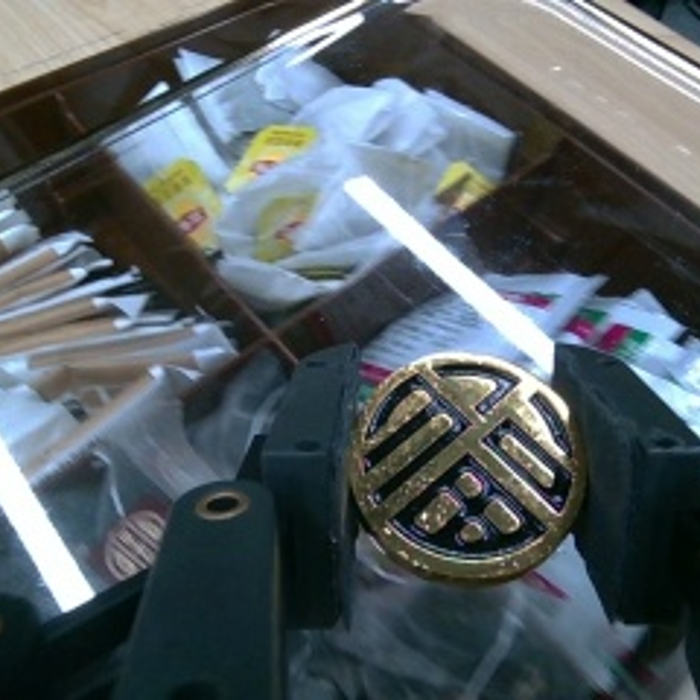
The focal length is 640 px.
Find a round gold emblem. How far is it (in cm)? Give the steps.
Pixel: (468, 476)
Edges: (454, 577), (481, 357)
Apparent size = sqrt((481 - 454)**2 + (577 - 357)**2) = 222 px
Actual size ~ 3.1 cm
Distance = focal length * actual size / apparent size = 640 * 3.1 / 222 = 8.9 cm
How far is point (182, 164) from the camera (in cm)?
22.1
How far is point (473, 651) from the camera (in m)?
0.135
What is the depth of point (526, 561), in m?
0.077
